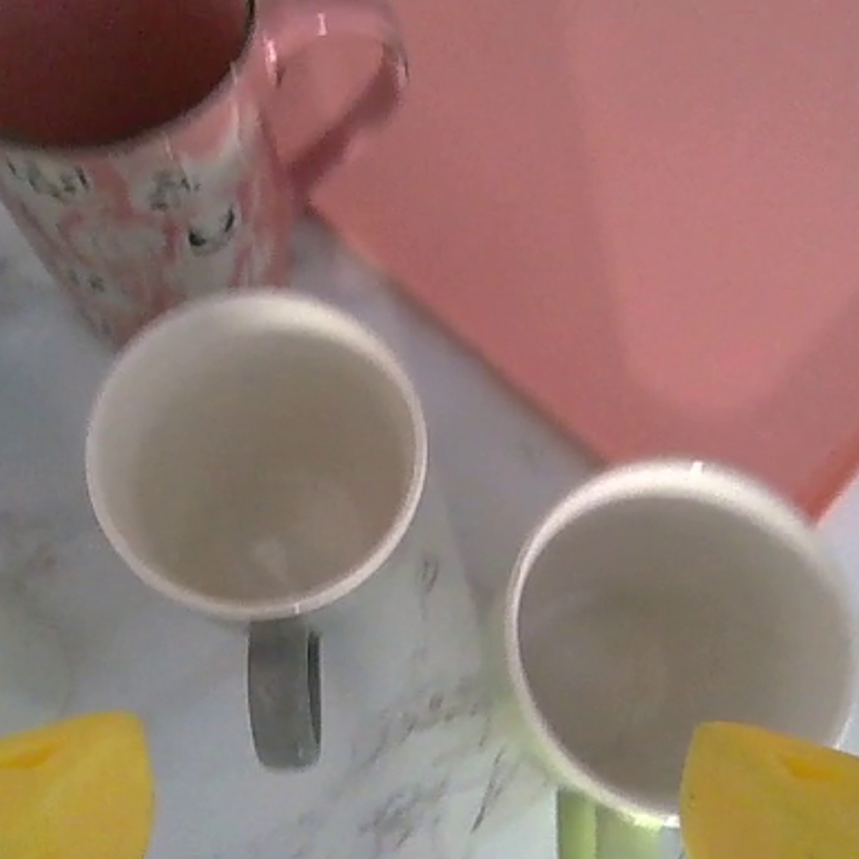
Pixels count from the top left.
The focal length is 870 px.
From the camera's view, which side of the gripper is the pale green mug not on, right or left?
left

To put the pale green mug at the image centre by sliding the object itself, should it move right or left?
left

